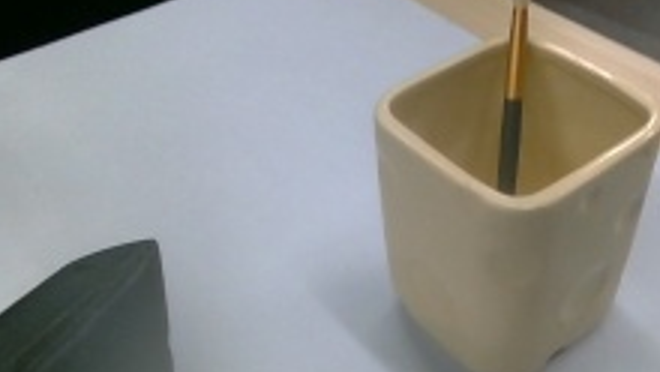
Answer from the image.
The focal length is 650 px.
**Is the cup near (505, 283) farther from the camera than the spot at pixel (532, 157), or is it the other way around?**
The spot at pixel (532, 157).

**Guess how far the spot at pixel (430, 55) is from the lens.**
0.459 m.

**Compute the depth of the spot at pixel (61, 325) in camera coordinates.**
0.065 m.

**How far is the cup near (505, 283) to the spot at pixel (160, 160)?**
0.255 m.

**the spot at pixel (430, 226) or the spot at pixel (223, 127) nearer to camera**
The spot at pixel (430, 226).

